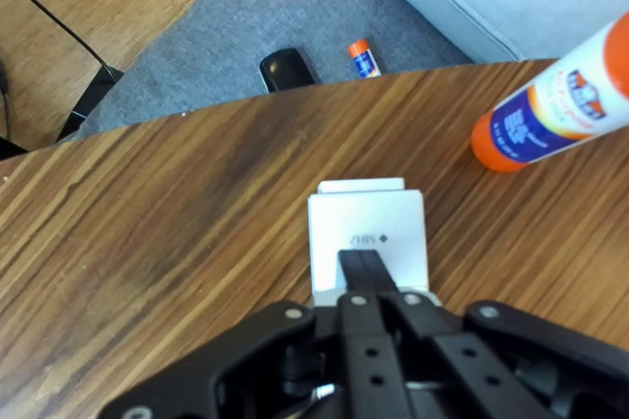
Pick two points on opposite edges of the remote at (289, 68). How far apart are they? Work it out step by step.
Actual size ~ 6.3 cm
Opposite edges: (262, 74), (306, 65)
Apparent size = sqrt((306 - 262)**2 + (74 - 65)**2) = 45 px
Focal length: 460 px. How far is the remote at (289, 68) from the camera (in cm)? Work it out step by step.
Depth = focal length * actual size / apparent size = 460 * 6.3 / 45 = 64.4 cm
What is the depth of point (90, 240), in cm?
19.1
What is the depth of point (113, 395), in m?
0.186
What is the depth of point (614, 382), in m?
0.095
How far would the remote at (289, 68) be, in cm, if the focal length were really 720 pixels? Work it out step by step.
Depth = focal length * actual size / apparent size = 720 * 6.3 / 45 = 100.8 cm
